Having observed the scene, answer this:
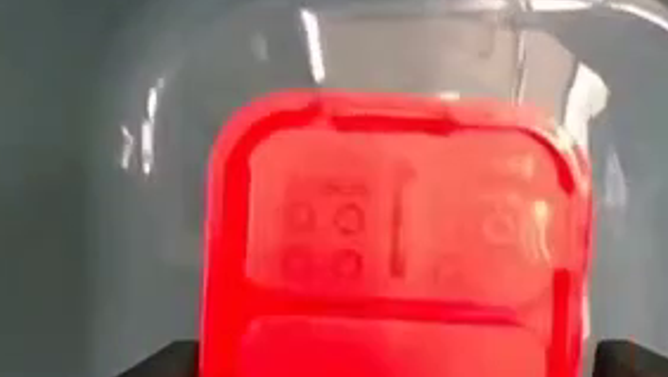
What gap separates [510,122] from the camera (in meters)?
0.09

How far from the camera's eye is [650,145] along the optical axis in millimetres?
173

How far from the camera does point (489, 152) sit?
0.09 metres

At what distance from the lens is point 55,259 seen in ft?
0.55

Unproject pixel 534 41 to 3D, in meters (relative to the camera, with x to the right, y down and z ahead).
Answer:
(0.045, -0.033, 0.173)

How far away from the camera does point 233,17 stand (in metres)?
0.17

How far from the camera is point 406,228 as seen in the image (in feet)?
0.30

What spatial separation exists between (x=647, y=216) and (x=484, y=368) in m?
0.10

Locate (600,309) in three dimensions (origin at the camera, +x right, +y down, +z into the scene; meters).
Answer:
(0.061, 0.028, 0.173)

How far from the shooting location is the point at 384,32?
173 millimetres

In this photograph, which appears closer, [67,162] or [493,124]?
[493,124]

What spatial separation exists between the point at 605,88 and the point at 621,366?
9.2 centimetres

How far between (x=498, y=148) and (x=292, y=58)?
0.09 m

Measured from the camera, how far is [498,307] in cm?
9.0

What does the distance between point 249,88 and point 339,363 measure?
0.09m

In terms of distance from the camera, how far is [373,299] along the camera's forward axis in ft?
0.30

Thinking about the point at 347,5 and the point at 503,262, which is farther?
the point at 347,5

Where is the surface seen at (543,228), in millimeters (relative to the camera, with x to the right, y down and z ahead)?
(25, 5, 91)

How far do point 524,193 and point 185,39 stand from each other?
0.339ft

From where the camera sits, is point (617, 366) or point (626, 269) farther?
point (626, 269)
